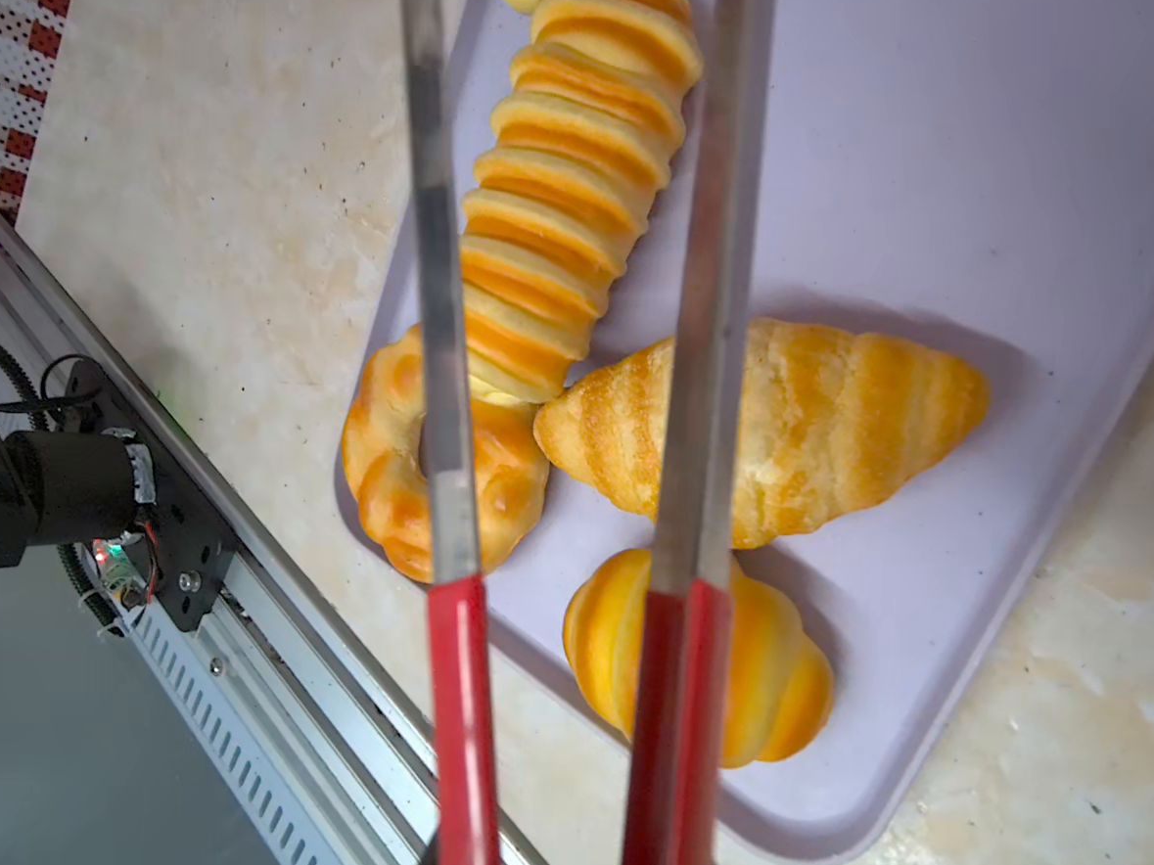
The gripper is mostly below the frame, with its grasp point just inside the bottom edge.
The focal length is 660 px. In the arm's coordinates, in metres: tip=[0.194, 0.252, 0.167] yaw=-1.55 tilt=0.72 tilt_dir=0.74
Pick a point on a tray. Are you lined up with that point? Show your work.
Tray: at (1043, 73)
Spot straight below the gripper: (755, 683)
Gap right in the image ≈ 0.079 m
Gap up in the image ≈ 0.164 m
Image right, in the arm's axes = (cos(yaw), sin(yaw)) = (cos(-1.55), sin(-1.55)) = (0.021, -1.000)
Image up, in the arm's axes = (-sin(yaw), cos(yaw)) = (1.000, 0.021)
Move = gap right · image right + gap up · image up = 0.079 · (0.021, -1.000) + 0.164 · (1.000, 0.021) = (0.166, -0.076) m
New position = tip + move = (0.194, 0.252) + (0.166, -0.076) = (0.360, 0.176) m
Distance to move = √(0.166² + (-0.076)²) = 0.183 m
Lined up (within 0.02 m)? 0.183 ≥ 0.02, so no
